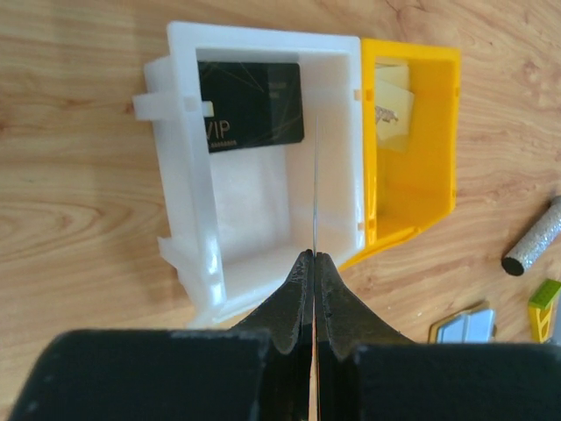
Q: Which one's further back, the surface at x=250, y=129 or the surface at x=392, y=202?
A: surface at x=392, y=202
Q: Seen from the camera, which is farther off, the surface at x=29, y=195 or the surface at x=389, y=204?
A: surface at x=389, y=204
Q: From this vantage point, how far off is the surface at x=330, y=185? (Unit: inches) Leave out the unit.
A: 10.6
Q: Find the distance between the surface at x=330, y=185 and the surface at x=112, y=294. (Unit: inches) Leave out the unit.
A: 6.4
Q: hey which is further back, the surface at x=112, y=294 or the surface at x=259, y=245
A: surface at x=259, y=245
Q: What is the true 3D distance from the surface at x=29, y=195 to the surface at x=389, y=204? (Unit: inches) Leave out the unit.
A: 11.7
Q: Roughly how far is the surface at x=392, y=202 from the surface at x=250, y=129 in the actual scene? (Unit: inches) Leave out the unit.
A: 7.4
